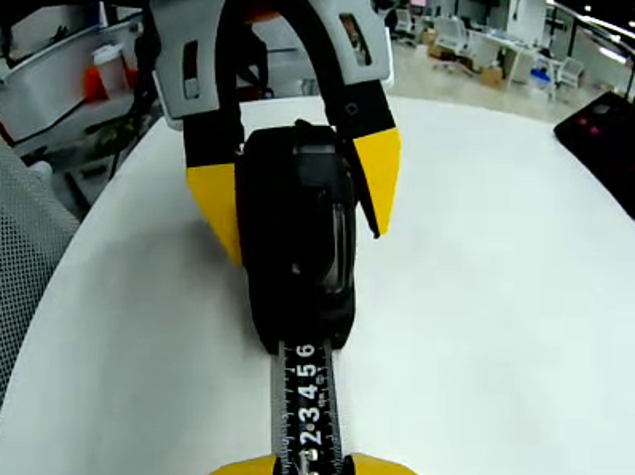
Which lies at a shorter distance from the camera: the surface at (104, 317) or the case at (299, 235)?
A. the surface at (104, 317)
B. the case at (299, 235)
B
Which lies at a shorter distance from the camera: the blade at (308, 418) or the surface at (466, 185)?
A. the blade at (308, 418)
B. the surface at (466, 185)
A
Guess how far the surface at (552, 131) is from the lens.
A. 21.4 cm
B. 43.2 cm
B
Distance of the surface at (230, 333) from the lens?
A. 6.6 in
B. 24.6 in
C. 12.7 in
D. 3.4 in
A
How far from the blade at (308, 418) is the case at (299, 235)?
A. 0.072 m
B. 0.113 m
A
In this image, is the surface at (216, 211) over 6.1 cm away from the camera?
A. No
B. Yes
B
